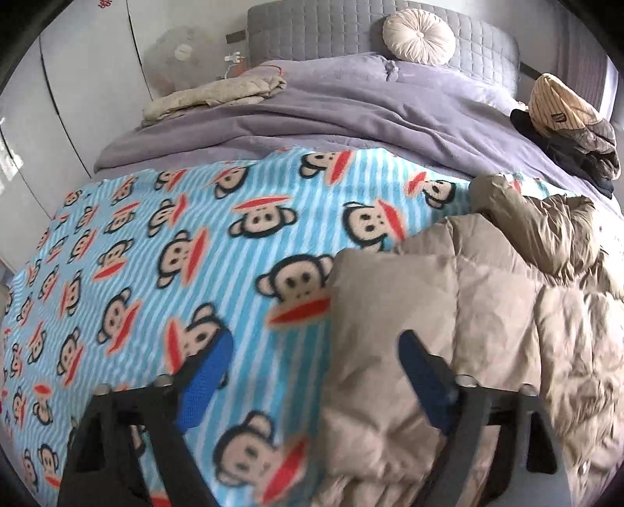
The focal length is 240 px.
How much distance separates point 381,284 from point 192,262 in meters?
0.196

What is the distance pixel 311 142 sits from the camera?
36.8 centimetres

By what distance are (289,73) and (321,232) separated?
0.900m

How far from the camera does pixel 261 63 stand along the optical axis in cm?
94.3

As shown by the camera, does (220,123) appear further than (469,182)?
Yes

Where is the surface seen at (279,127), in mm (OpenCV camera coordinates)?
(-65, -266, 406)

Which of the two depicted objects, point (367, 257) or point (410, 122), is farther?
point (410, 122)

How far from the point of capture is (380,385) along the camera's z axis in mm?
135

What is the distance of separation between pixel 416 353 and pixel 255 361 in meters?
0.134

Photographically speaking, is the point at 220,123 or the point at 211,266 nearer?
the point at 211,266

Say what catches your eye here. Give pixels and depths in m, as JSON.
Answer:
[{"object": "beige puffer jacket", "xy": [448, 312], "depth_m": 0.149}]

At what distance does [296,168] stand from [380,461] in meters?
0.323

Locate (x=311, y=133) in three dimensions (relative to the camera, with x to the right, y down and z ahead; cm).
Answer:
(-0.4, -24.6, 40.3)

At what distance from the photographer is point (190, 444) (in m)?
0.135

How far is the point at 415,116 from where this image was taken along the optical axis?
1.397 ft

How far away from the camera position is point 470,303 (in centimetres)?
14.9

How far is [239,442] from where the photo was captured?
0.139 m

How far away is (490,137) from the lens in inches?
14.87
